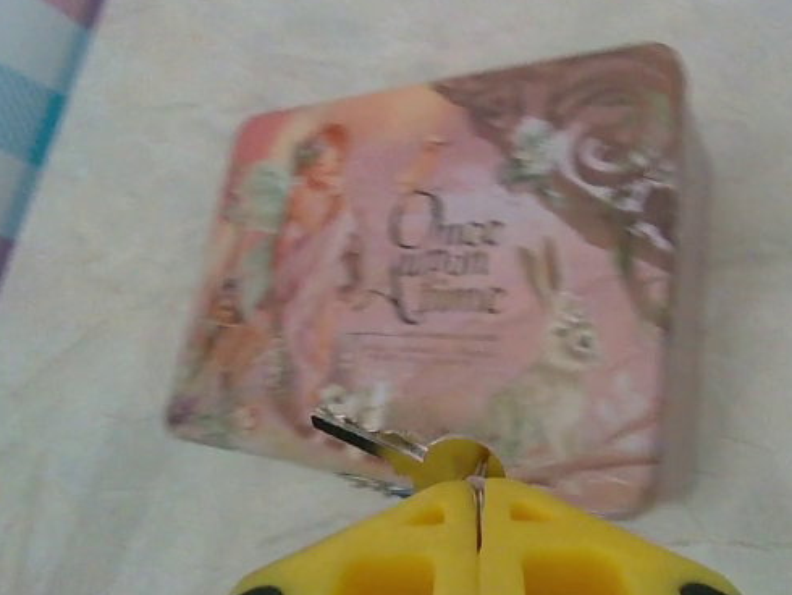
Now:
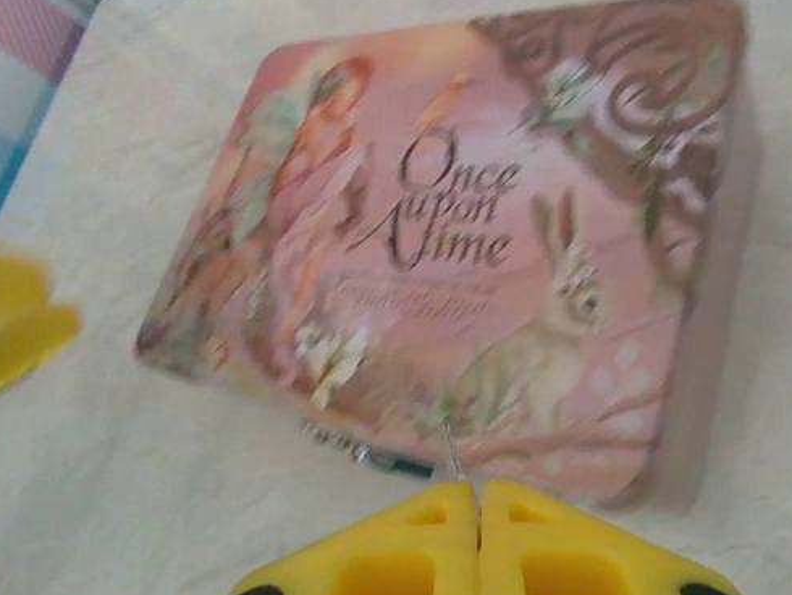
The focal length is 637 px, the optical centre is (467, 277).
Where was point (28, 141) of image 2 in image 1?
[63, 90]
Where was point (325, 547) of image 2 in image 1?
on the gripper
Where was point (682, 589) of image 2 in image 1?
on the gripper
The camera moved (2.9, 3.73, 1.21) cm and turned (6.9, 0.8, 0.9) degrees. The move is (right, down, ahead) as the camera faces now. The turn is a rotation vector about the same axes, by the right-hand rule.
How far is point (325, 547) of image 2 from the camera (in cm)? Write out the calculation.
Same point in image 1: it moves with the camera, so can't triangulate
Depth: about 7.3 cm
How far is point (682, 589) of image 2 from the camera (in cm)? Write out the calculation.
Same point in image 1: it moves with the camera, so can't triangulate
Depth: about 6.3 cm
